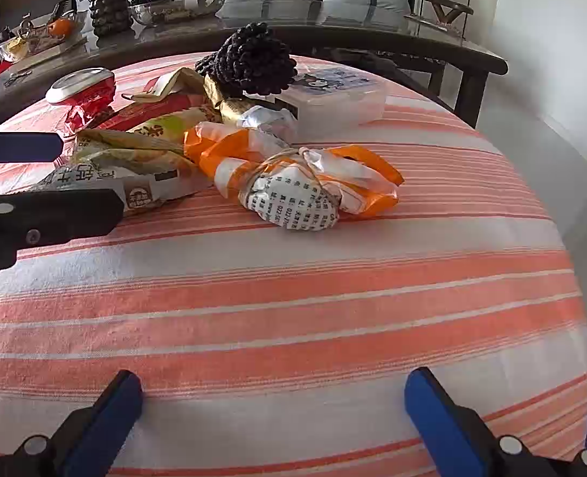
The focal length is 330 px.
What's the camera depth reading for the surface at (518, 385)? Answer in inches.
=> Roughly 4.2 in.
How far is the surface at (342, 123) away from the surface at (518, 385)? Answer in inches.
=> About 8.1 in apart.
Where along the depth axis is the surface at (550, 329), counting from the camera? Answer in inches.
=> 5.0 in.
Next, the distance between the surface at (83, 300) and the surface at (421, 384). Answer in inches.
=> Best guess: 5.6 in.
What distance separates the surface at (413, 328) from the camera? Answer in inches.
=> Close to 5.0 in.
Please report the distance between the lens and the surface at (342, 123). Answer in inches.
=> 9.5 in or so.
